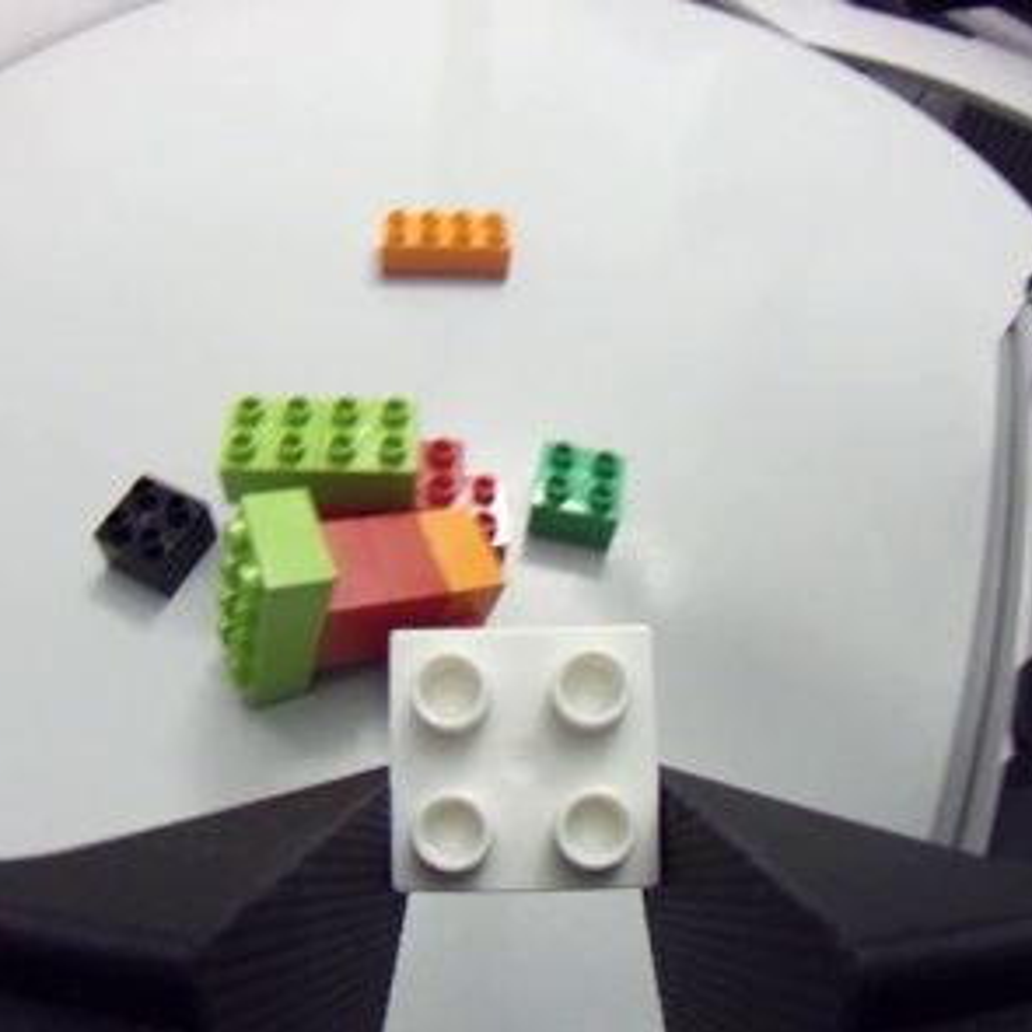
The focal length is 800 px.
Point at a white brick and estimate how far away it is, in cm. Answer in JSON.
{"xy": [526, 743], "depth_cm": 9.2}
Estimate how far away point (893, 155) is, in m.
0.562
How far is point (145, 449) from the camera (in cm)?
29.2
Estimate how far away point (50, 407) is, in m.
0.299
